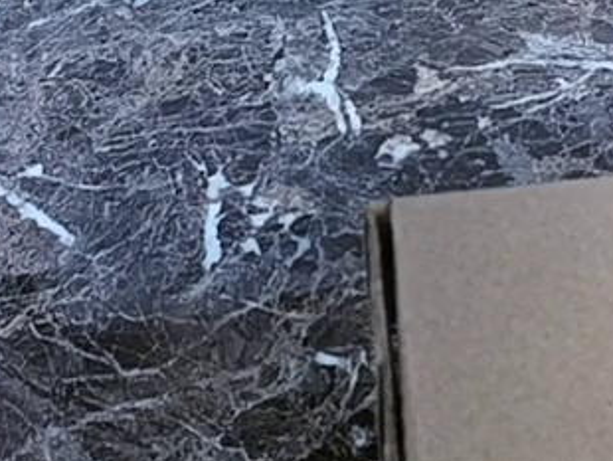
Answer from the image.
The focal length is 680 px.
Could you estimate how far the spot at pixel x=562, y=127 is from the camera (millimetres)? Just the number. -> 240
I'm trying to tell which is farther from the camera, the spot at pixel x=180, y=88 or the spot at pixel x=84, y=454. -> spot at pixel x=180, y=88
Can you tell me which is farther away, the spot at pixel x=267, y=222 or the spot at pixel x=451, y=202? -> spot at pixel x=267, y=222
